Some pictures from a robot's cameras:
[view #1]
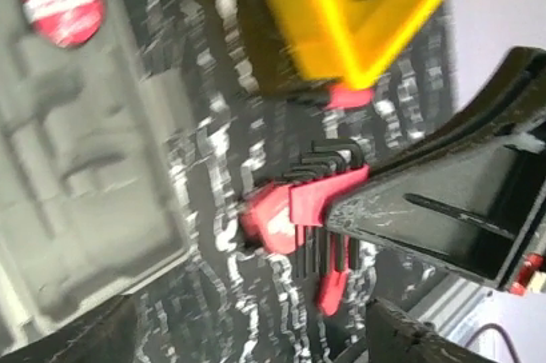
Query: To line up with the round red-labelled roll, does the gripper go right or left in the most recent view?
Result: left
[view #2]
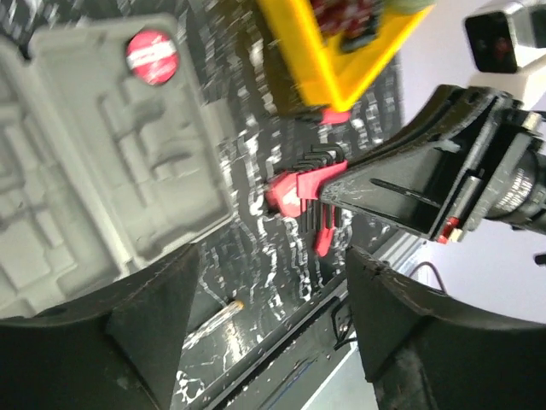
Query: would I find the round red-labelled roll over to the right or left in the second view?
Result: left
